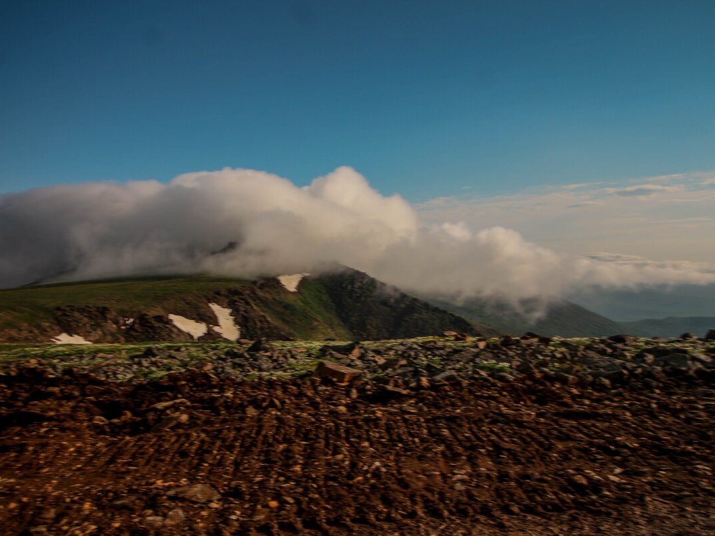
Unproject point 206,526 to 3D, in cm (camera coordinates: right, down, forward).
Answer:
(-251, 429, 786)

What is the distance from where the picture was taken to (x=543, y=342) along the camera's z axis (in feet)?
80.8

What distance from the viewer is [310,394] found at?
14.9 meters

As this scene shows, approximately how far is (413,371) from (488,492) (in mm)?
8916

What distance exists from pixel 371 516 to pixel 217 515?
8.73 feet

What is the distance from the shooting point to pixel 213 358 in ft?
69.2

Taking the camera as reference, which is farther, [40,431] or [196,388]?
[196,388]

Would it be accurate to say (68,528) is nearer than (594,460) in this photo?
Yes

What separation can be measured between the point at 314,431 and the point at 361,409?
209 centimetres

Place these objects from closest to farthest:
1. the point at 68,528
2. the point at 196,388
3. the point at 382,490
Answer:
the point at 68,528
the point at 382,490
the point at 196,388

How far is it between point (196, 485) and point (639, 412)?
37.7 ft

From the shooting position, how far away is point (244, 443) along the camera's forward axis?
36.5 ft

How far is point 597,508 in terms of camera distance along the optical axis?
27.9 feet

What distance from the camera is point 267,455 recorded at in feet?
34.8

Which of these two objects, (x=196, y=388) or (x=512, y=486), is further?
(x=196, y=388)

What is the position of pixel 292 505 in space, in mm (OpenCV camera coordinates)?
(-1172, 4286, 8569)

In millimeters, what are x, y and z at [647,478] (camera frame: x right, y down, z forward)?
(5718, 4160, 9568)

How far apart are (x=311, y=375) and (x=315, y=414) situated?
4.47 m

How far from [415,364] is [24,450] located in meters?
13.4

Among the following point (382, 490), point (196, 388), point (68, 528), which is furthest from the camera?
point (196, 388)

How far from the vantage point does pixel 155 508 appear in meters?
8.28

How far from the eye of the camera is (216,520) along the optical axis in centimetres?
802

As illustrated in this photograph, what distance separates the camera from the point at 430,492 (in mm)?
9028
